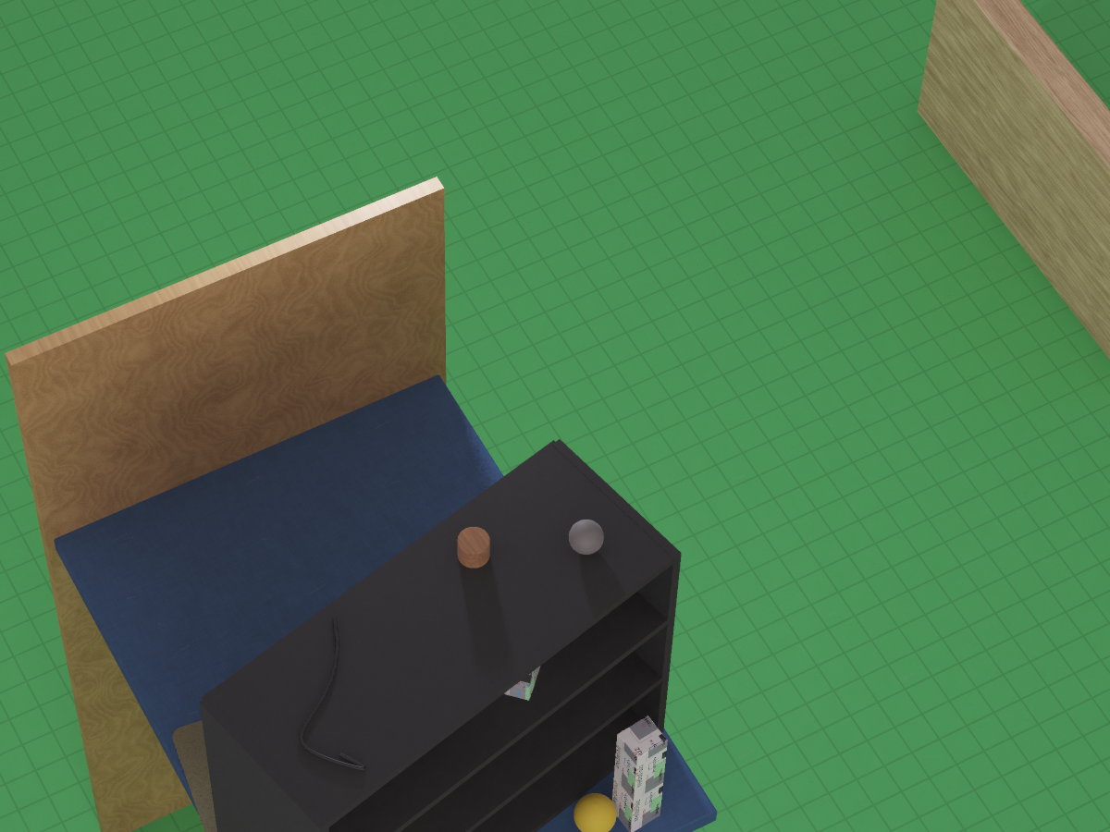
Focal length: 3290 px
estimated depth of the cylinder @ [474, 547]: 369cm.
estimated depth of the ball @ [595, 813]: 396cm.
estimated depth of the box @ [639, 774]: 388cm.
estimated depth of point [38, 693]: 506cm.
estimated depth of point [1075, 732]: 506cm.
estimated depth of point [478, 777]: 387cm.
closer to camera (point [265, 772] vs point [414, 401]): Point [265, 772].
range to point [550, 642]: 366cm.
